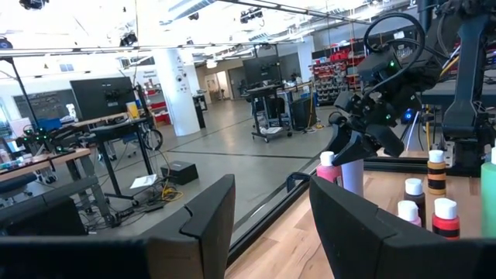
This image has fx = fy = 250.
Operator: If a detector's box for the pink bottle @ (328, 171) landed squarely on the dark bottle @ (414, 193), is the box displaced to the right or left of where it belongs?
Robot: Right
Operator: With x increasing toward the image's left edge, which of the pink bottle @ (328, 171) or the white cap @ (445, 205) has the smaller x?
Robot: The white cap
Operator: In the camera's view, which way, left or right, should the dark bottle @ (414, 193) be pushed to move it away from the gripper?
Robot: Right
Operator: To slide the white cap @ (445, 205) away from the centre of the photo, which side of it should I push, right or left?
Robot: Left
